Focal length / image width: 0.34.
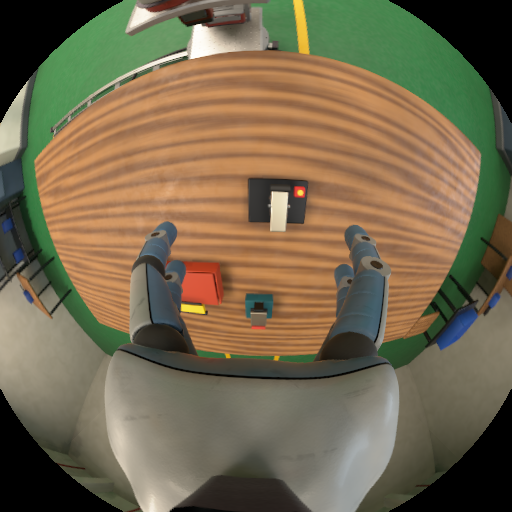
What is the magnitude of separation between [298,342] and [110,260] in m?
0.90

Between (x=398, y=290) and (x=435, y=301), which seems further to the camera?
(x=435, y=301)

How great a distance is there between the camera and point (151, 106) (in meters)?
0.27

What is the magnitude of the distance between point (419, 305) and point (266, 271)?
88.5 cm

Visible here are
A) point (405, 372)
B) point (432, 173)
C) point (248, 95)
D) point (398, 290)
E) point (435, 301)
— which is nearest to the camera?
point (248, 95)

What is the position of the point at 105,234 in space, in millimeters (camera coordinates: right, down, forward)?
(-555, -79, 467)

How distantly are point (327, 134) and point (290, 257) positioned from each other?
34.3 cm

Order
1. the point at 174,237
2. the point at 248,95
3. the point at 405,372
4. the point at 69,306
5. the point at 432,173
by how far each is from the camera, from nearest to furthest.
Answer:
the point at 174,237, the point at 248,95, the point at 432,173, the point at 69,306, the point at 405,372

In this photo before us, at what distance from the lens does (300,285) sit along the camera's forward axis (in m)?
0.54

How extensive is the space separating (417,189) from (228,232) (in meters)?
0.60

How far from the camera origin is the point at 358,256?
8.6 cm

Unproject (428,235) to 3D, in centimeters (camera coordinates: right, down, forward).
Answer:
(64.0, -7.6, 41.3)

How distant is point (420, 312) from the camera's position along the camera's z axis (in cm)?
64.8

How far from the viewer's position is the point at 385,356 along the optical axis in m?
2.66

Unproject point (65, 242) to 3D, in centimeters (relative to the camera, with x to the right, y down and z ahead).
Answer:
(-96.7, -6.9, 49.4)

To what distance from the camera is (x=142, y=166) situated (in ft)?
1.17

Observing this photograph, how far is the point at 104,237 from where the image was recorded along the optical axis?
474 mm

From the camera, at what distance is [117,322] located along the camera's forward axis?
0.79 m

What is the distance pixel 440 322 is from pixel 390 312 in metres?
4.17

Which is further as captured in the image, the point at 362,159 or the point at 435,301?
the point at 435,301

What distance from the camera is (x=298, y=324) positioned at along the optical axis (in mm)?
654

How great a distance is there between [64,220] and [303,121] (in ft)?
3.30
